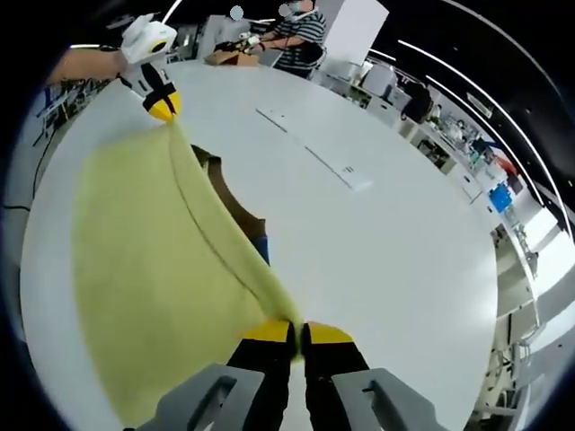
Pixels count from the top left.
For the spot at pixel (348,75) and the spot at pixel (199,312), how much farther from the camera is the first?
A) 92 cm
B) 156 cm
=> B
Estimate depth: the spot at pixel (429,338).
A) 16 cm
B) 23 cm
=> A
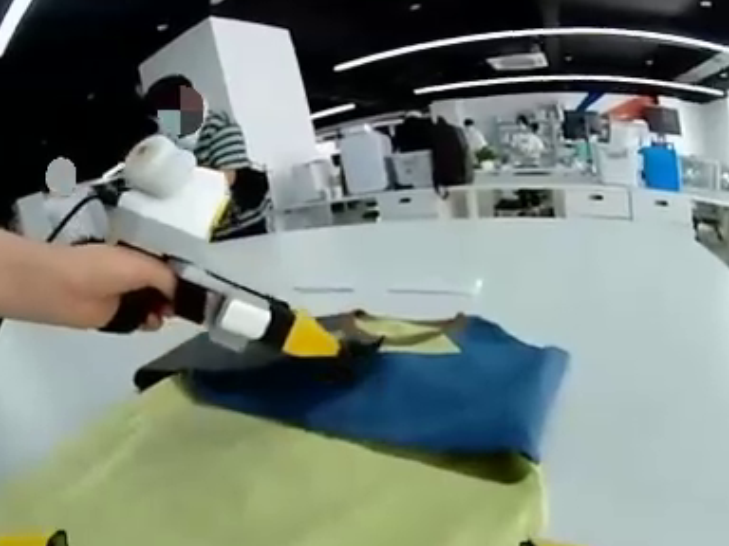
For the spot at pixel (466,298) and the spot at pixel (196,495), how much farther from the camera is the first?
A) 13 cm
B) 27 cm
=> B
Estimate depth: the spot at pixel (242,510).
A) 56 cm
B) 32 cm
C) 11 cm
D) 19 cm
=> D
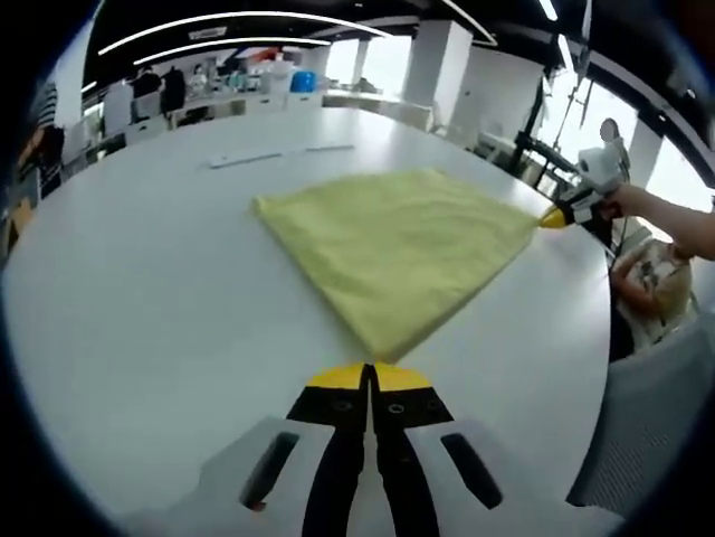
For the spot at pixel (468,104) and the spot at pixel (438,149), how much farther from the camera is the first?
A) 642 cm
B) 303 cm
=> B
Estimate depth: the spot at pixel (492,157).
A) 180 cm
B) 85 cm
=> A
